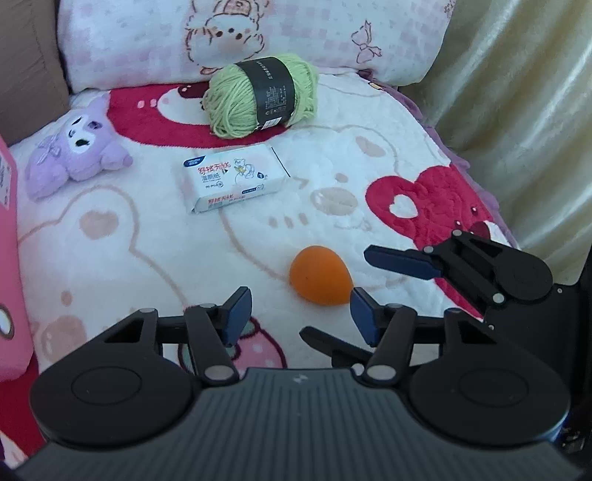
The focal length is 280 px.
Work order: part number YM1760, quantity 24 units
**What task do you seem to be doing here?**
I seem to be reaching for a rounded orange object on a bed.

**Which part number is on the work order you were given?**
The part number is YM1760.

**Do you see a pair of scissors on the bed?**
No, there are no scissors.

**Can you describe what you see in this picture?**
Black gripper jaws are near a rounded orange object on a patterned bed cover, with a ball of green yarn, a white packet and a purple plush toy further back.

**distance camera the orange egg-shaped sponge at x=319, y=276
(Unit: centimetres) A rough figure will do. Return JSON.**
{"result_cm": 19}

